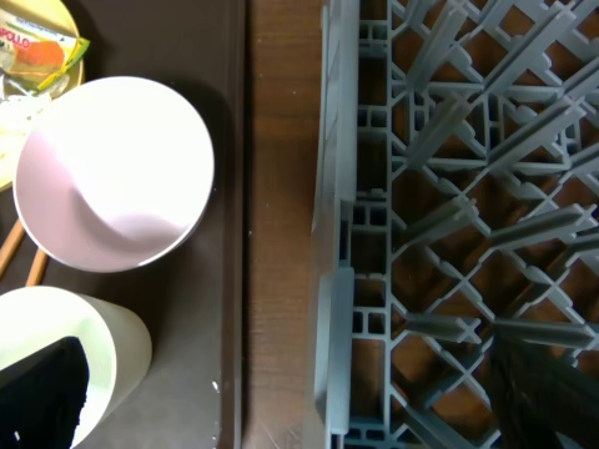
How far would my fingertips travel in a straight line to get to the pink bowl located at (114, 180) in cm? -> 22 cm
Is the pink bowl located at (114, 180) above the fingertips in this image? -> yes
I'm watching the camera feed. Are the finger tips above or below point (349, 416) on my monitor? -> above
